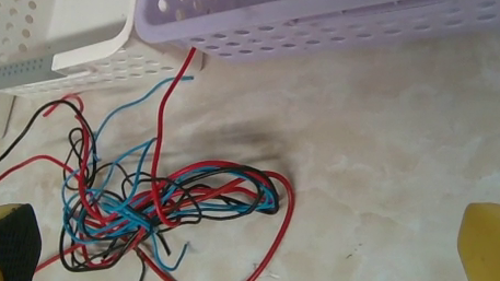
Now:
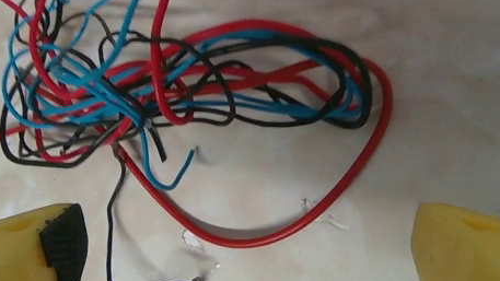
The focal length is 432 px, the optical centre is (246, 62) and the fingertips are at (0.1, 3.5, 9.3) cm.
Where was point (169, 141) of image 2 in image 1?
[171, 241]
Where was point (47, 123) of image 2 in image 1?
[93, 239]
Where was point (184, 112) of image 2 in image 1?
[175, 218]
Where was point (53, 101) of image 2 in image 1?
[92, 226]
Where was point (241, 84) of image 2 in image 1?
[205, 197]
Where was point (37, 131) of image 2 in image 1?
[84, 249]
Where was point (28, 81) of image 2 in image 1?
[75, 215]
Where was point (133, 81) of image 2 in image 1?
[144, 204]
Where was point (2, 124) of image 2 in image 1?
[61, 247]
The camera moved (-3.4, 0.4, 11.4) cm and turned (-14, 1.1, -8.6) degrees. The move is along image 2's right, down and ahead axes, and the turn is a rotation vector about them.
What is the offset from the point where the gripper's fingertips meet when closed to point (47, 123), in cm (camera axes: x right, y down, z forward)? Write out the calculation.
Match in image 1: (93, 239)
Lens distortion: too large to triangulate
Depth by eye ~ 18.9 cm
Right of the camera = (x - centre x) * depth / focal length = (47 - 246) * 18.9 / 432 = -8.7 cm
Down from the camera = (y - centre y) * depth / focal length = (123 - 62) * 18.9 / 432 = 2.7 cm
Offset = (right, down, depth) - fingertips = (-8.7, 2.7, 18.9) - (0.1, 3.5, 9.3) = (-8.8, -0.8, 9.6) cm
If I closed now, would that point be between the fingertips? no
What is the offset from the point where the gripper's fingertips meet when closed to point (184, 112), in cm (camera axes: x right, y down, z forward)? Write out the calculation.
Match in image 1: (175, 218)
Lens distortion: small, but there's too little parallax to triangulate reliably
Depth by eye ~ 15.6 cm
Right of the camera = (x - centre x) * depth / focal length = (184 - 246) * 15.6 / 432 = -2.2 cm
Down from the camera = (y - centre y) * depth / focal length = (112 - 62) * 15.6 / 432 = 1.8 cm
Offset = (right, down, depth) - fingertips = (-2.2, 1.8, 15.6) - (0.1, 3.5, 9.3) = (-2.3, -1.7, 6.3) cm
If I closed now, would that point be between the fingertips? no
